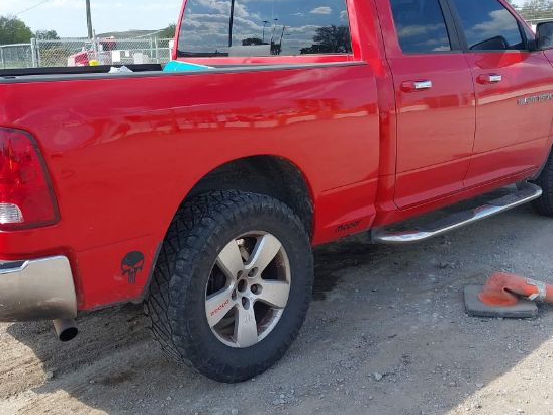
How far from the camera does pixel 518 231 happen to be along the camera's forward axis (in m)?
5.41

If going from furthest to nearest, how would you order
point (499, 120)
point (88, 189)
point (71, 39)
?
point (71, 39)
point (499, 120)
point (88, 189)

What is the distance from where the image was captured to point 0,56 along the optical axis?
21581 millimetres

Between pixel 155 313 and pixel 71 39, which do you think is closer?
pixel 155 313

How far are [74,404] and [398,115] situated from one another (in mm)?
2305

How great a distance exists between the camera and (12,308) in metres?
2.40

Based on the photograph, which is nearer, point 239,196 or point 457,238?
point 239,196

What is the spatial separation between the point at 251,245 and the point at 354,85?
3.41 feet

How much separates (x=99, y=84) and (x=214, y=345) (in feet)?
4.25

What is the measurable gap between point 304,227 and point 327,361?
0.70 metres

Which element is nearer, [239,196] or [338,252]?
[239,196]

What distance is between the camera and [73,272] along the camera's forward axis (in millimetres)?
2472

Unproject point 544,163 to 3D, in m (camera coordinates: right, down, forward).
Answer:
(2.18, -0.37, 5.38)

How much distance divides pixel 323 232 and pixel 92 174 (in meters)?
1.53

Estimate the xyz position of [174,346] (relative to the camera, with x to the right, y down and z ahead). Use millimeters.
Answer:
(-457, 617, 2867)

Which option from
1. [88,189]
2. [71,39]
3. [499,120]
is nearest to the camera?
[88,189]

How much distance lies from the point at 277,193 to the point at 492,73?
6.35 feet

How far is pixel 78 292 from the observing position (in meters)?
2.52

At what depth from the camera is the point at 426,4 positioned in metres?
4.12

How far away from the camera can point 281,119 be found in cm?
309

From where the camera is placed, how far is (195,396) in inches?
121

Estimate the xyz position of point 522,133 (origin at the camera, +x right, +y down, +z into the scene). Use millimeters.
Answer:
(1808, -554, 4843)

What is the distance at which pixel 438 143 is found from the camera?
403cm
